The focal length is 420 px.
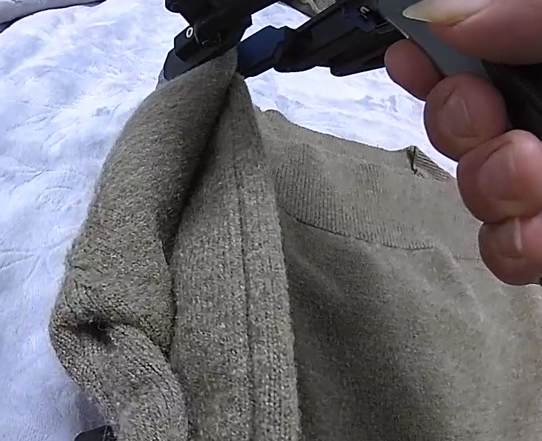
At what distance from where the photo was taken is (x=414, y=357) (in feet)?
0.556

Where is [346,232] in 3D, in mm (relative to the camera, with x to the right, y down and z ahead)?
(40, 6, 218)

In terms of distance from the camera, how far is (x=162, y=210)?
0.370ft

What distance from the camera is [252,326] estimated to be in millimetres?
88

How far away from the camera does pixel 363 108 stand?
352 mm

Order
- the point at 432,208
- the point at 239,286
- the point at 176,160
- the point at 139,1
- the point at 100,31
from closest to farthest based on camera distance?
the point at 239,286
the point at 176,160
the point at 432,208
the point at 100,31
the point at 139,1

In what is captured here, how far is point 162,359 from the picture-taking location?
3.40 inches

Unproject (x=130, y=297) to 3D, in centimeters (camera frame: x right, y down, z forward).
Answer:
(-3.2, 1.7, 9.0)

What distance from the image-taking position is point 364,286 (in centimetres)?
19.1

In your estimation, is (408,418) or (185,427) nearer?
(185,427)

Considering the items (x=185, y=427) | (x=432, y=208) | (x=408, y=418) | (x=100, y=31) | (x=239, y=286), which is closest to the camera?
(x=185, y=427)

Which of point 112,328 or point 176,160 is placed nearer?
point 112,328

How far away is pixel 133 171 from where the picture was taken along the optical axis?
11.5cm

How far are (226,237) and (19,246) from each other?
12.1cm

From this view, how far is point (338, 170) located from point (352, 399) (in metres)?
0.151

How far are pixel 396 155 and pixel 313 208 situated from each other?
0.410 feet

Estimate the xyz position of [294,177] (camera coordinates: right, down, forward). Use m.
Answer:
(0.014, -0.024, 0.237)

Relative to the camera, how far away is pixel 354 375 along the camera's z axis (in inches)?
6.17

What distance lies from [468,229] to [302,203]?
0.434 feet

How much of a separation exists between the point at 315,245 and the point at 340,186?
60 millimetres

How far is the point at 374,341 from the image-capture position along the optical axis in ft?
0.557

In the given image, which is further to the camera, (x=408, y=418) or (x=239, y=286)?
(x=408, y=418)

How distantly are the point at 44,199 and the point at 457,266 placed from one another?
233mm
